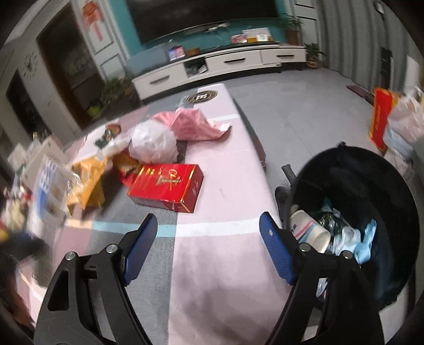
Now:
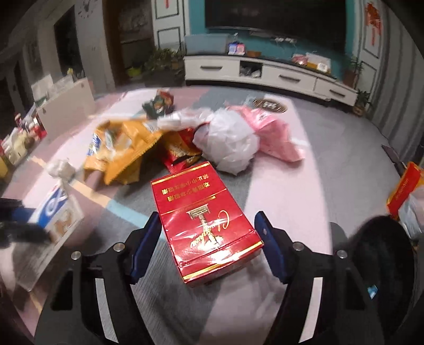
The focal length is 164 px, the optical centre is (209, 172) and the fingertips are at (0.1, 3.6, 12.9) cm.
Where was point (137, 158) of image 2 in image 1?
[96, 184]
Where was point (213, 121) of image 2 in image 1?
[133, 135]
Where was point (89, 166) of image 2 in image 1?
[70, 203]
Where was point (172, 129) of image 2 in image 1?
[115, 153]
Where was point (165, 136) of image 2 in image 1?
[115, 160]
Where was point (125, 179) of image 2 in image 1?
[98, 202]
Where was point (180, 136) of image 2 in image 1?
[126, 155]
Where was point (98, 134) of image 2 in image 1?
[70, 177]
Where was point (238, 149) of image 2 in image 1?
[158, 147]
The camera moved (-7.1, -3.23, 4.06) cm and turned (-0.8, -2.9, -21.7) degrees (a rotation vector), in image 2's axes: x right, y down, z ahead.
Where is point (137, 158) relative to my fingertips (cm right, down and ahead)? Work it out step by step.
Same point in image 1: (96, 184)
Lens distortion: too large to triangulate
Depth by eye ≈ 17.4 cm
Right of the camera ≈ -8.3 cm
Down from the camera ≈ -1.6 cm
Offset = (right, down, depth) − fingertips = (-8.3, -1.6, 17.4) − (0.1, 3.6, 12.9) = (-8.4, -5.2, 4.5) cm
If I closed now, would that point be between the fingertips? no
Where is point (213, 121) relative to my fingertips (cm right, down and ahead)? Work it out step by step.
Same point in image 1: (133, 135)
Lens distortion: too large to triangulate
Depth by eye ≈ 16.6 cm
Right of the camera ≈ 0.3 cm
Down from the camera ≈ -5.4 cm
Offset = (right, down, depth) − fingertips = (0.3, -5.4, 16.6) − (0.1, 3.6, 12.9) = (0.2, -9.0, 3.7) cm
If I closed now, would that point be between the fingertips? no
